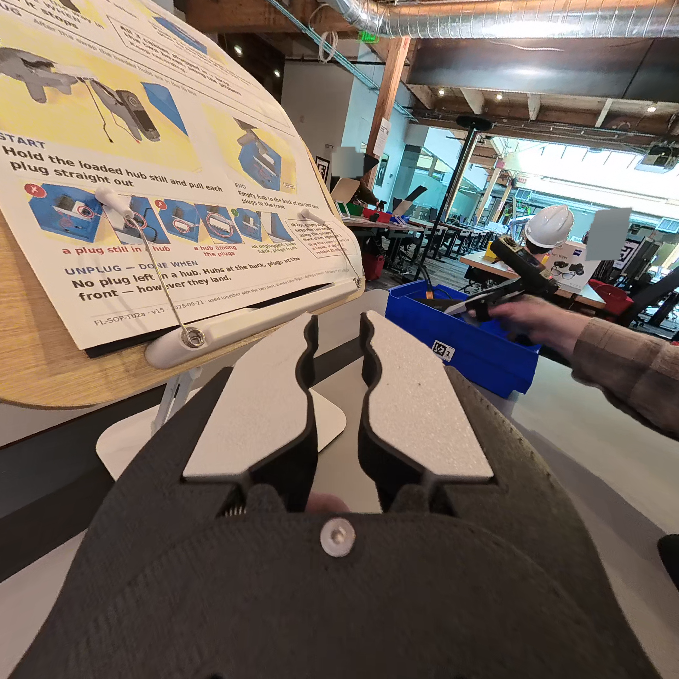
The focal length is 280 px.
Seen from the camera, which is farther off, pixel column 284, row 352 or pixel column 106, row 468?
Pixel column 106, row 468.
Pixel column 415, row 51 or pixel column 532, row 270, which one's closer?
Pixel column 532, row 270.
Tell me how far into the scene pixel column 195, row 452 sits, measured from the camera. Answer in centimeters. Round it.
7 cm.
For this image, is the camera closer to pixel column 321, row 35 or not, when compared with pixel column 67, row 292? True or false?
False.
